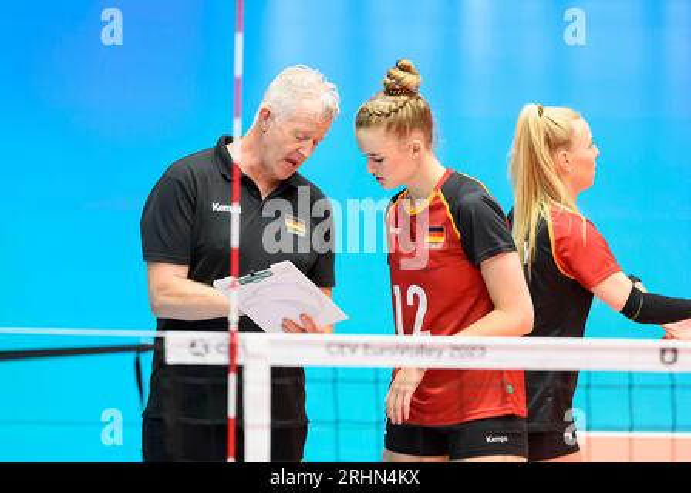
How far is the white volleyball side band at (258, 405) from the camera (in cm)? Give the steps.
Opposite edges: (257, 335), (257, 462)
Physical size ≈ 27.7 cm
Size in pixels = 462 − 335 = 127 px
Focal length ≈ 2300 px
Depth = focal length × physical size ÷ size in pixels = 2300 × 27.7 ÷ 127 = 501.7 cm
